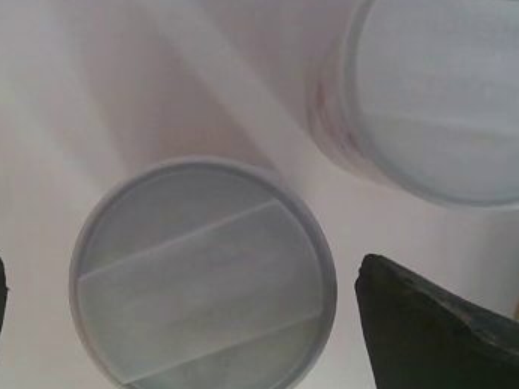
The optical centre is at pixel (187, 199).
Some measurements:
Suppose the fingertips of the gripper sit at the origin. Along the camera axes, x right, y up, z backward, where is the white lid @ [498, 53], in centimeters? (7.1, 4.9, 2.0)
